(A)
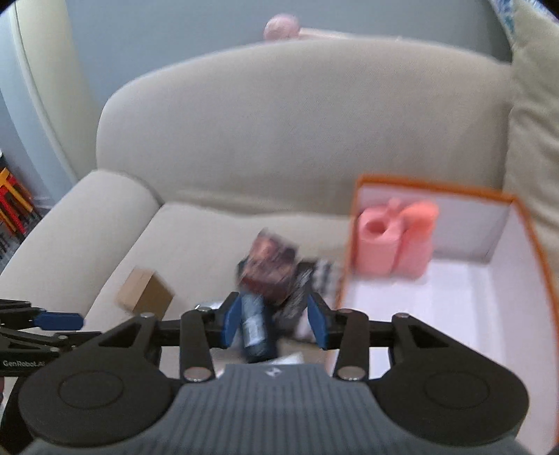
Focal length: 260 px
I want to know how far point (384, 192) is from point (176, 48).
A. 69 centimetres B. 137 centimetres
A
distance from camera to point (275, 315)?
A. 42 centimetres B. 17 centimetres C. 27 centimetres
C
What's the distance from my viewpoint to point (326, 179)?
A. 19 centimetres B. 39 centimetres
B
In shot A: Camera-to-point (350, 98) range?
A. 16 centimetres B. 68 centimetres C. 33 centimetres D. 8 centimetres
C
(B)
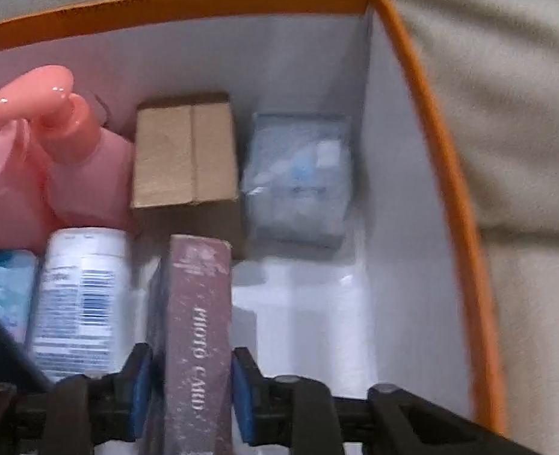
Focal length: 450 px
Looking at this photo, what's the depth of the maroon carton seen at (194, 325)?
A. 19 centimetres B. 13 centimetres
B
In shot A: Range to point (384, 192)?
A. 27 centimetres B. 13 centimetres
A
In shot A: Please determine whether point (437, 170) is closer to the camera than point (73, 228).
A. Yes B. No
A
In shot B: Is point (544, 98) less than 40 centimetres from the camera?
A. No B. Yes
B
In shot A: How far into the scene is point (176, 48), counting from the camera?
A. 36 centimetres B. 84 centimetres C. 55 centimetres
C
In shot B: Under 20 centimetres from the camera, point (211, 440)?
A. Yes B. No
A
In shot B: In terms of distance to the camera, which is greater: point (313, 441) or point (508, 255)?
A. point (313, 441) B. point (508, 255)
B
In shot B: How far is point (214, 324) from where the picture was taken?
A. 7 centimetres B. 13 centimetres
B
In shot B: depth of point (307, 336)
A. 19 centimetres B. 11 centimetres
A
